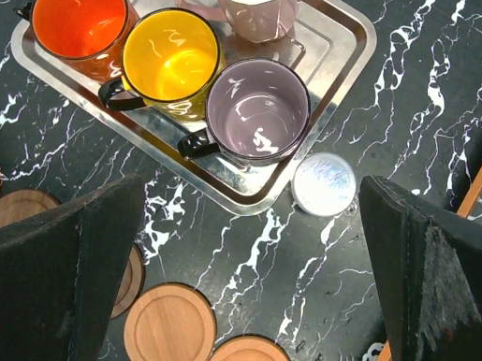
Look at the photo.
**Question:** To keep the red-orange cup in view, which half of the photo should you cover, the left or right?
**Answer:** right

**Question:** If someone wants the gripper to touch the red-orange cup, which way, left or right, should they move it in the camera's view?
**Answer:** left

